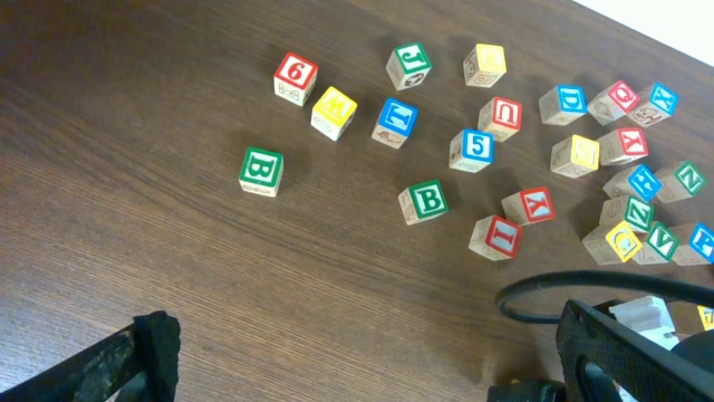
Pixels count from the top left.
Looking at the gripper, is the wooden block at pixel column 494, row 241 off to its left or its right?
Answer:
Right, I think.
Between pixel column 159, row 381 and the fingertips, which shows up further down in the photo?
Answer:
Pixel column 159, row 381 is further down in the photo.
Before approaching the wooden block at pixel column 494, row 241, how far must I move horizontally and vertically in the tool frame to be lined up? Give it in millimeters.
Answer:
Go 121 mm right and 100 mm down.
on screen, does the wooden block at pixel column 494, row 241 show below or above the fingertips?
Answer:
In the picture, the wooden block at pixel column 494, row 241 is above the fingertips.
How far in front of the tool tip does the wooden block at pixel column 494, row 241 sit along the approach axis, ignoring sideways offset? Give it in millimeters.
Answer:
Estimated 201 mm.
